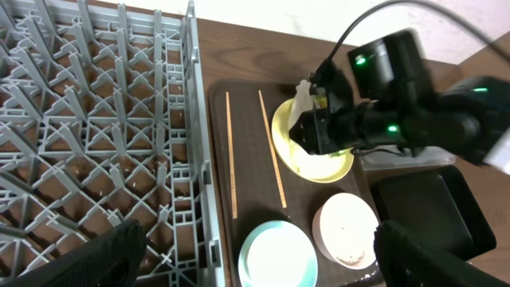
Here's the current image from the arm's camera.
### In the left-right direction, how far is the light blue bowl near column 307, row 251 from the fingers?
(a) right 7.6 cm (b) left 7.6 cm
a

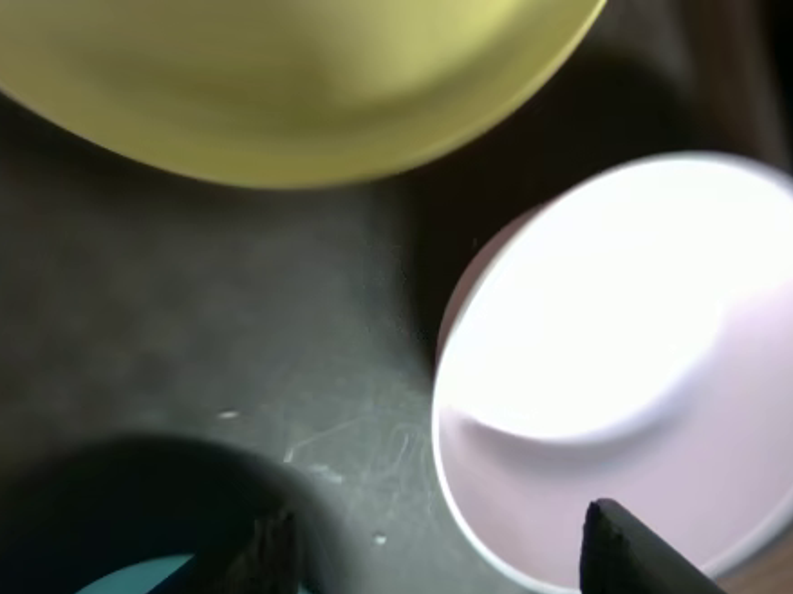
### In the left-right direction, how far is the round yellow plate near column 257, row 92 from the fingers?
(a) right 4.7 cm (b) left 4.7 cm
b

